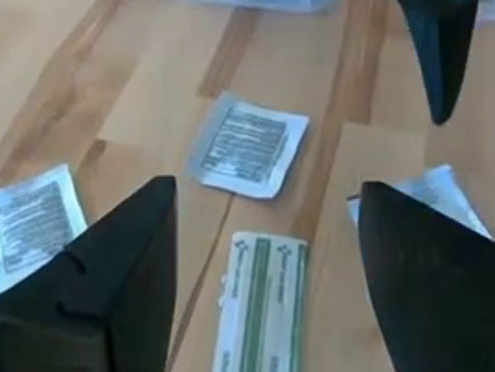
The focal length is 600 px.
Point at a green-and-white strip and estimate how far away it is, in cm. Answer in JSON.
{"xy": [258, 345], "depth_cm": 24.8}
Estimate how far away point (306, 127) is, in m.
0.324
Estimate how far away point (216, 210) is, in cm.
29.5
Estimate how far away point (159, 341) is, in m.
0.088
